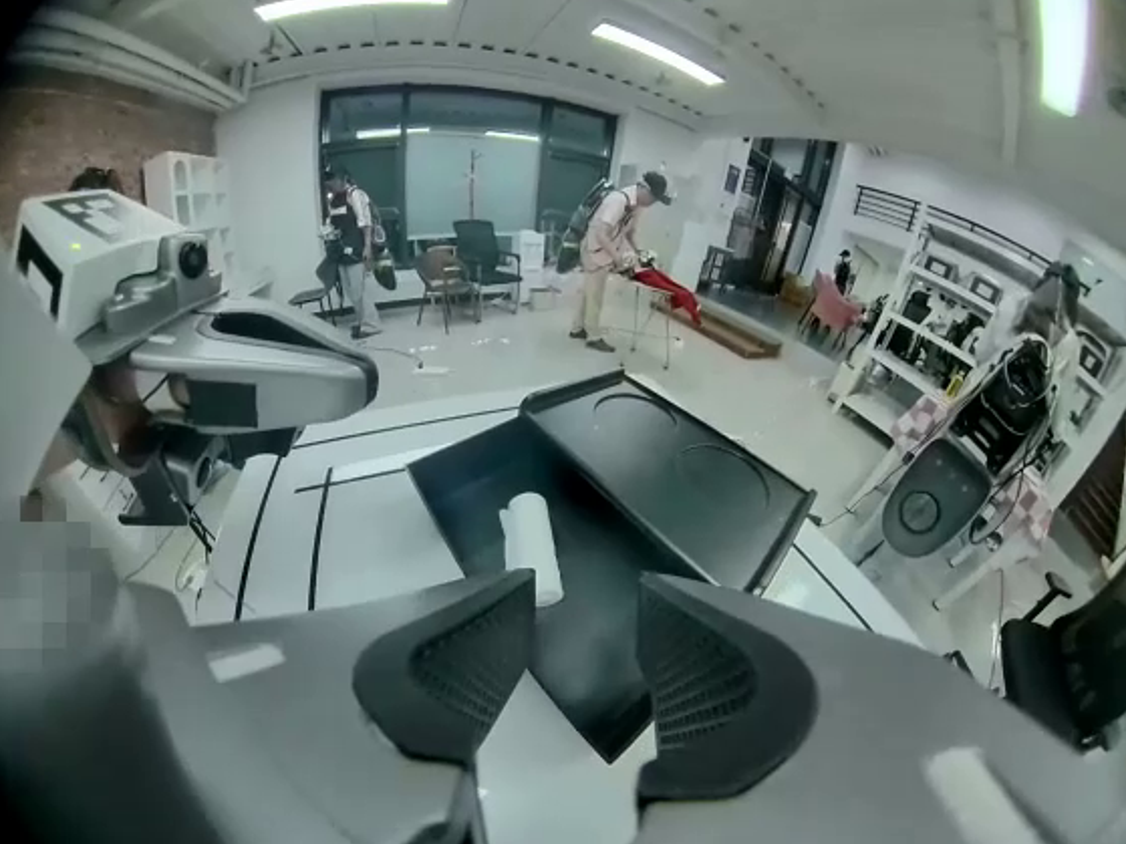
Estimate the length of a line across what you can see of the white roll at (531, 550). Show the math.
Physical size ≈ 3.7 cm
Endpoints: (506, 555), (554, 546)
Apparent size = sqrt((554 - 506)^2 + (555 - 546)^2) = 49 px
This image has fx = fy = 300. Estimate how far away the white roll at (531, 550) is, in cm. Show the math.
Distance from the camera = focal length * physical size / apparent size = 300 * 3.7 / 49 = 22.7 cm
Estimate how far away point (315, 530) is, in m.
0.21
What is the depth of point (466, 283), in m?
2.80
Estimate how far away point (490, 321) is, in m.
3.05
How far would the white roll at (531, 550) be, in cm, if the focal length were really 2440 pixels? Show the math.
Distance from the camera = focal length * physical size / apparent size = 2440 * 3.7 / 49 = 184.2 cm
